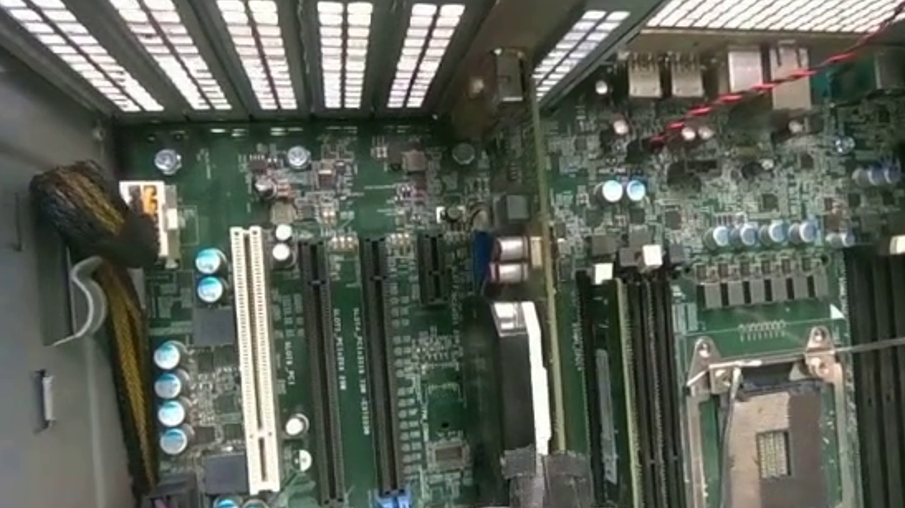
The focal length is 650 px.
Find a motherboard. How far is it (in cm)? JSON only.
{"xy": [338, 392], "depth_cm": 22.6}
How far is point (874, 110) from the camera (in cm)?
29.0
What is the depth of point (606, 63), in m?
0.239
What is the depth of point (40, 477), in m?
0.150
